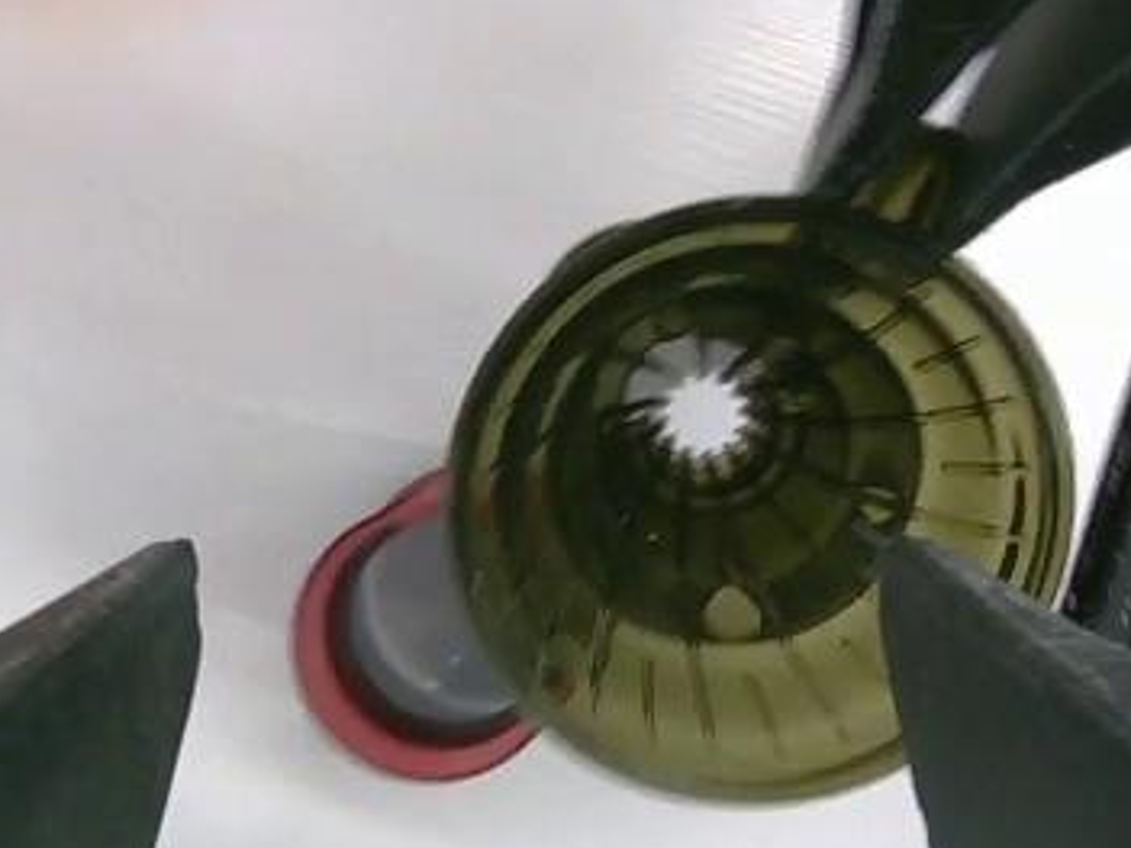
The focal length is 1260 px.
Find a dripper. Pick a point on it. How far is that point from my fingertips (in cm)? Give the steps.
Where the fingertips would meet: at (536, 563), depth ≈ 14.9 cm
Dripper: at (762, 494), depth ≈ 26.1 cm
Ahead = object depth - fingertip depth = 26.1 - 14.9 = 11.2 cm
Right of the fingertips ≈ 4.5 cm
Down from the fingertips ≈ -0.1 cm
Distance = √(ahead² + right² + down²) = √(11.2² + 4.5² + (-0.1)²) = 12.1 cm
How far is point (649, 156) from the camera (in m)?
0.454
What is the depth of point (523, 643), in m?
0.220
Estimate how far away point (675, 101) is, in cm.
45.4
